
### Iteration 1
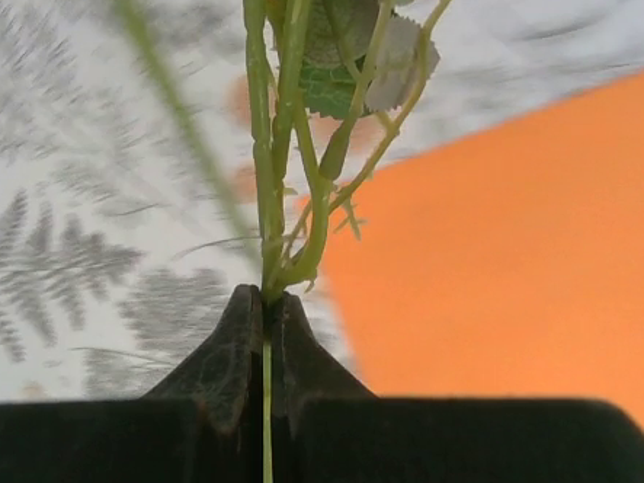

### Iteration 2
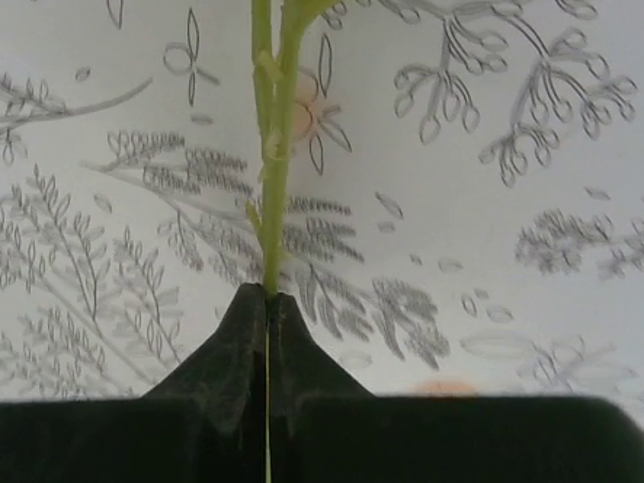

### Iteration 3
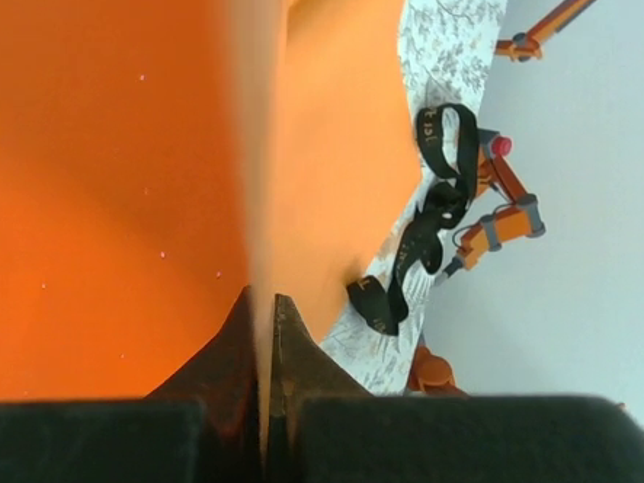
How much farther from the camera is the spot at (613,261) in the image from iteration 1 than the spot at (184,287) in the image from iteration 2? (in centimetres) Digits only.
16.0

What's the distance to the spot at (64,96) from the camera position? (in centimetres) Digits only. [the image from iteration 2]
13.2

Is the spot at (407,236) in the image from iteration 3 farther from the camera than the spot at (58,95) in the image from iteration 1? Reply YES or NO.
YES.

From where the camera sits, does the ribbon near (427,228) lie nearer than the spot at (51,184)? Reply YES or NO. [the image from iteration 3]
NO.

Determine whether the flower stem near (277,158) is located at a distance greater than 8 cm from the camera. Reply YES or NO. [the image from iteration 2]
YES.

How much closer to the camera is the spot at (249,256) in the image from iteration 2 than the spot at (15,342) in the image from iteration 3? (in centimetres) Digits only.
9.6

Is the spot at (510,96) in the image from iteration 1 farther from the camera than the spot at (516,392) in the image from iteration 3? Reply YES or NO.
NO.

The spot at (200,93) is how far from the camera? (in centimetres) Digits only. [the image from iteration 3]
29.1

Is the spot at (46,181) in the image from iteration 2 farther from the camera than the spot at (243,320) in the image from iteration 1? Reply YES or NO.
YES.

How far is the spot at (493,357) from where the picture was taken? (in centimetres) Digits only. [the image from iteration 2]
17.0

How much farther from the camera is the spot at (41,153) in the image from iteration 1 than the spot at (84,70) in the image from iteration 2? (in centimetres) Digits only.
12.4

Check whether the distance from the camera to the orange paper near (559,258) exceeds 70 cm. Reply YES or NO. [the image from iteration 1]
NO.

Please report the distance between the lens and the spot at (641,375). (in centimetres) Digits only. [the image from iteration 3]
67.8

